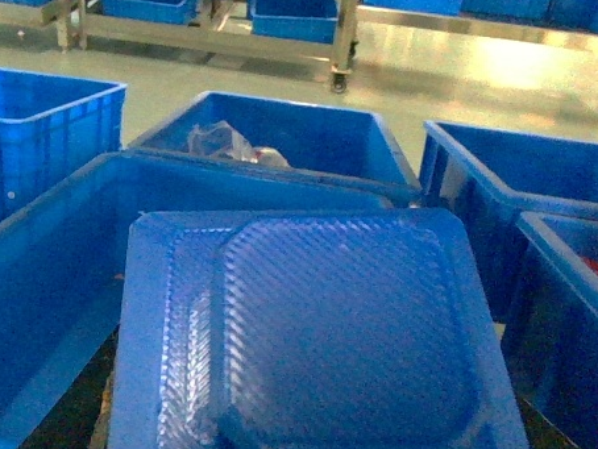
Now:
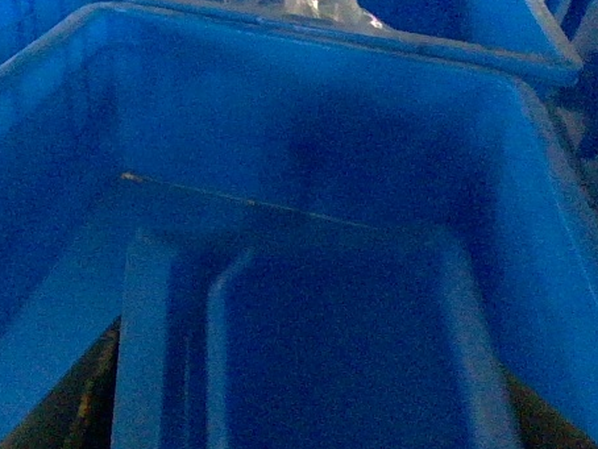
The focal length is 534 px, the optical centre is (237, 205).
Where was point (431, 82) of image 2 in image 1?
[330, 200]
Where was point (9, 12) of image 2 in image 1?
[32, 163]
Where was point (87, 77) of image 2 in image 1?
[102, 198]
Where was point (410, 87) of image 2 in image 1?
[317, 204]
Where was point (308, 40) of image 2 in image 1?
[250, 175]
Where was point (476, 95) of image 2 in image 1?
[358, 208]
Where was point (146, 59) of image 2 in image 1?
[141, 189]
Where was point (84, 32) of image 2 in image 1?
[103, 169]
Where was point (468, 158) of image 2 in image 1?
hidden
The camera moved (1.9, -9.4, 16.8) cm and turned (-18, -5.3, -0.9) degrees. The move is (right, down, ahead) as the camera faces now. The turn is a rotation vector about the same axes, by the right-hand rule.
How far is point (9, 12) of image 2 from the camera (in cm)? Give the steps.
In image 1: (32, 163)
Lens distortion: small
Corrected for the turn = (32, 163) rotated by (18, 5.3, 0.9) degrees = (76, -15)
Shift in x = 76 - 9 = 67 px
Pixels from centre = 76 - 237 = -161 px
Depth = (focal length * move right - pixels from centre * move ahead) / shift = (534 * 1.9 - (-161) * 16.8) / 67 = (1014.6 - (-2704.8)) / 67 = 3719.4 / 67 = 55.5 cm
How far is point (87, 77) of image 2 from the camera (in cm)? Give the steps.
In image 1: (102, 198)
Lens distortion: small
Corrected for the turn = (102, 198) rotated by (18, 5.3, 0.9) degrees = (149, 24)
Shift in x = 149 - 87 = 62 px
Pixels from centre = 149 - 237 = -88 px
Depth = (focal length * move right - pixels from centre * move ahead) / shift = (534 * 1.9 - (-88) * 16.8) / 62 = (1014.6 - (-1478.4)) / 62 = 2493 / 62 = 40.2 cm
